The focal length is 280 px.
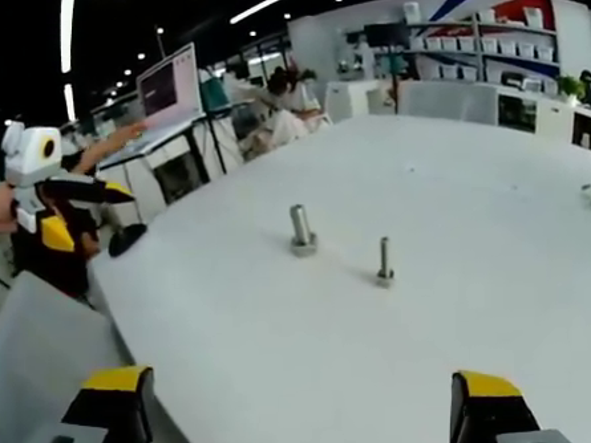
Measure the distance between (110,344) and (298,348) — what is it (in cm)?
25.8

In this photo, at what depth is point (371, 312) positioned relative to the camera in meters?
0.27

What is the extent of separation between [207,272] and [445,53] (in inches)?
184.92

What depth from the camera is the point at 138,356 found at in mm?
264

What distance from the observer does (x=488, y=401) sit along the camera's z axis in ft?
0.21

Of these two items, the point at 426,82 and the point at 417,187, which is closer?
the point at 417,187

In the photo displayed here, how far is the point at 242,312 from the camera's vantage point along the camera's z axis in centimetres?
30.2

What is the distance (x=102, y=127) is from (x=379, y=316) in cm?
529.4

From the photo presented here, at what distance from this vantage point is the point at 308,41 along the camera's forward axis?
3962mm

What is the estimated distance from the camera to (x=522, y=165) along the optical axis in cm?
49.4

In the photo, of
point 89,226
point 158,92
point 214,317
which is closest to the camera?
point 214,317

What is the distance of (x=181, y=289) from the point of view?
361mm

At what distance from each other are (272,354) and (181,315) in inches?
5.58

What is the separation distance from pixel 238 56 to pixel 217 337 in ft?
16.74

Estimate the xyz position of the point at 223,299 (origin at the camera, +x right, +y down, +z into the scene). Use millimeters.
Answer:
(-88, 94, 328)

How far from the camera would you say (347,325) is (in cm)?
25.7

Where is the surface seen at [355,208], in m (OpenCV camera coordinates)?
(0.097, -0.021, 0.452)

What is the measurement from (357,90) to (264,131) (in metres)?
1.45

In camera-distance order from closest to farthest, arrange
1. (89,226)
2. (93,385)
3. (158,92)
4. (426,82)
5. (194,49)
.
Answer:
(93,385) < (194,49) < (158,92) < (426,82) < (89,226)

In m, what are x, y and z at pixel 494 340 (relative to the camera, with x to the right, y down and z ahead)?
(0.185, 0.103, 0.194)

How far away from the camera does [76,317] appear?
27.8cm

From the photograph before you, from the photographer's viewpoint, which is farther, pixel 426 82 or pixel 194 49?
pixel 426 82

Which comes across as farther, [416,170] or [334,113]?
[334,113]
